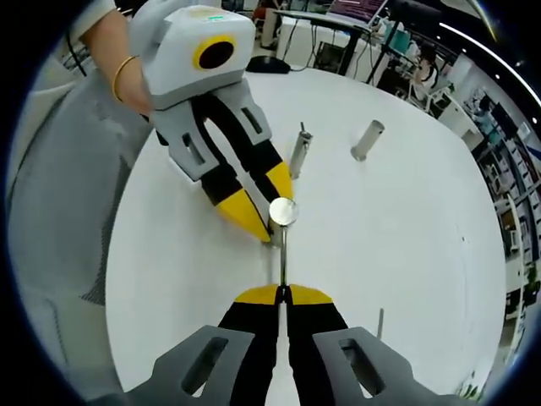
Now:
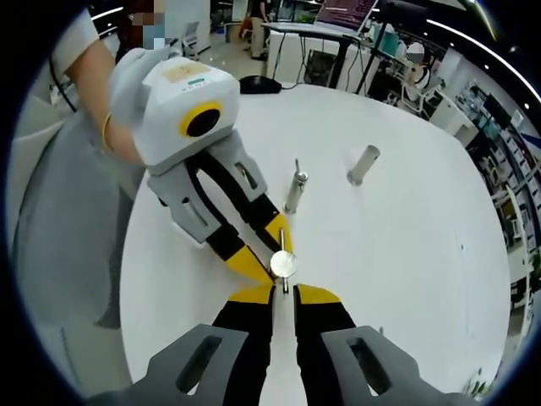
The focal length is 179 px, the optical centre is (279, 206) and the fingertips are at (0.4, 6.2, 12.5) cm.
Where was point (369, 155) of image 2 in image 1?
[373, 130]
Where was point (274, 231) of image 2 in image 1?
[275, 179]
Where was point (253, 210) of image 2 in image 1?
[255, 154]
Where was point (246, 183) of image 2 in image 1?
[251, 128]
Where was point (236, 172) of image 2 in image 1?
[241, 117]
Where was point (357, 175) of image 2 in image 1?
[360, 150]
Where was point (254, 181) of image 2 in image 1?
[259, 127]
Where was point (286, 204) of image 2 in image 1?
[288, 167]
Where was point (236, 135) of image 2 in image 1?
[245, 83]
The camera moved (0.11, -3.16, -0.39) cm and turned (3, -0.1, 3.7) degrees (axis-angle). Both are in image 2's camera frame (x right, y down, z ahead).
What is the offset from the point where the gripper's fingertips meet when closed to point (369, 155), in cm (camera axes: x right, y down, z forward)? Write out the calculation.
In image 1: (373, 130)
Lens distortion: too large to triangulate
Estimated depth ~ 20.3 cm
Right of the camera ~ 11.5 cm
Down from the camera ~ -6.5 cm
From the fingertips = (right, down, depth) - fingertips = (11.5, -6.5, 20.3) - (0.4, 6.2, 12.5) = (11.1, -12.7, 7.8) cm
Between the fingers? no
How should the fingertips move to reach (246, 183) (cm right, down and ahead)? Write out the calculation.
In image 1: (251, 128)
Lens distortion: too large to triangulate
Estimated depth ~ 14.2 cm
Right of the camera = (x - centre x) * depth / focal length = (246 - 279) * 14.2 / 179 = -2.6 cm
Down from the camera = (y - centre y) * depth / focal length = (183 - 206) * 14.2 / 179 = -1.8 cm
From the fingertips = (right, down, depth) - fingertips = (-2.6, -1.8, 14.2) - (0.4, 6.2, 12.5) = (-3.0, -8.0, 1.7) cm
Between the fingers? no
